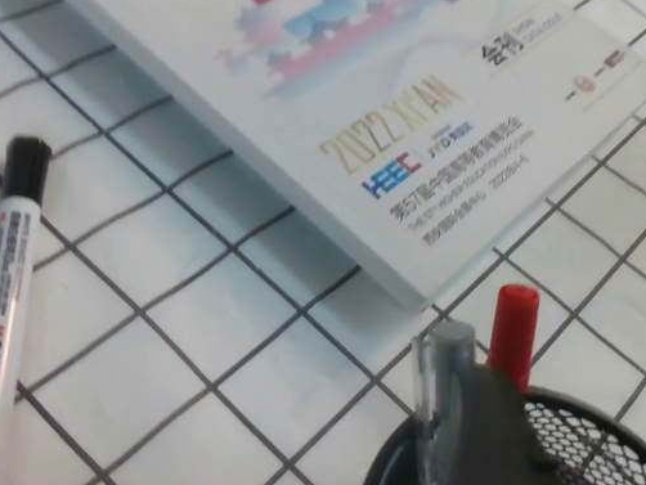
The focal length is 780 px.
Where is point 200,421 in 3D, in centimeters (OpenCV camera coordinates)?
(-4.2, 6.2, 26.7)

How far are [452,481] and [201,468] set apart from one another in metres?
0.200

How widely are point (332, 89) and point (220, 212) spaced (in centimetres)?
7.4

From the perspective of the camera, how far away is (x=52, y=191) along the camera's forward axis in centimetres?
30.9

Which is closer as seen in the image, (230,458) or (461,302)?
(230,458)

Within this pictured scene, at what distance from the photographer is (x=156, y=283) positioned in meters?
0.295

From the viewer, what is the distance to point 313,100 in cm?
33.4

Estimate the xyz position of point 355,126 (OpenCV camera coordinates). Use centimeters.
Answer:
(1.4, -4.9, 33.0)

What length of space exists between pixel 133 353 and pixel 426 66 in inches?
7.43

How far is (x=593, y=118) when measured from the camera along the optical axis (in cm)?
36.9

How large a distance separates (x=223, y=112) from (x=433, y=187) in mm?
91

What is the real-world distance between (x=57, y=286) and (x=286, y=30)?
0.156m

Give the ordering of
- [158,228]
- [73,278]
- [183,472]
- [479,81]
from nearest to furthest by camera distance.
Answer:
1. [183,472]
2. [73,278]
3. [158,228]
4. [479,81]

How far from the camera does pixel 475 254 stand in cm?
30.3

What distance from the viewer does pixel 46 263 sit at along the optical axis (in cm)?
28.9

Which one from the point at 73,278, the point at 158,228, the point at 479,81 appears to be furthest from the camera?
the point at 479,81

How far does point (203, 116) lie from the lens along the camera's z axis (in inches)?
12.80

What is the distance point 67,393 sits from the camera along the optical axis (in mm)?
262

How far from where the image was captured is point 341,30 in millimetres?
366

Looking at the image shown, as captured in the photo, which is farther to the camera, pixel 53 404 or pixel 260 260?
pixel 260 260

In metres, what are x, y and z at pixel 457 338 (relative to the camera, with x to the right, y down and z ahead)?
(0.028, 0.020, 0.162)

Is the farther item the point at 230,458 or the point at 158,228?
the point at 158,228

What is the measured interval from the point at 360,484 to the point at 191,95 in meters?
0.169
